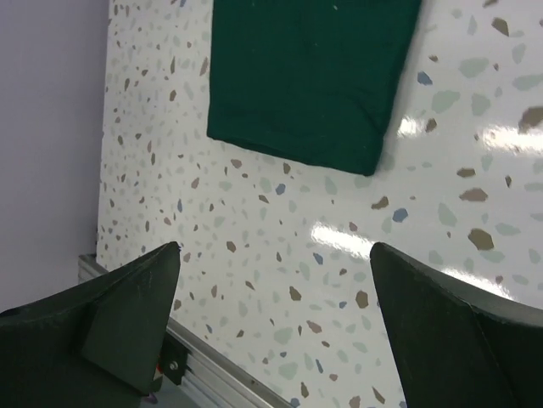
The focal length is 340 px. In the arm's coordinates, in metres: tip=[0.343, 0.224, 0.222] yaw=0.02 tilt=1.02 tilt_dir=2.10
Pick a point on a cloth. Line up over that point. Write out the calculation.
Cloth: pixel (304, 76)
Spot straight below the gripper: (414, 222)
Offset right in the image ≈ -0.108 m
Offset up in the image ≈ 0.152 m
Image right, in the arm's axes = (cos(yaw), sin(yaw)) = (cos(0.02), sin(0.02)) = (1.000, 0.020)
Image up, in the arm's axes = (-sin(yaw), cos(yaw)) = (-0.020, 1.000)
Move = offset right × image right + offset up × image up = -0.108 × (1.000, 0.020) + 0.152 × (-0.020, 1.000) = (-0.111, 0.150) m
Goal = tip + move = (0.343, 0.224) + (-0.111, 0.150) = (0.232, 0.374) m
Distance to move = √((-0.111)² + 0.150²) = 0.187 m
Lined up to begin with (within 0.02 m)? 0.187 ≥ 0.02, so no
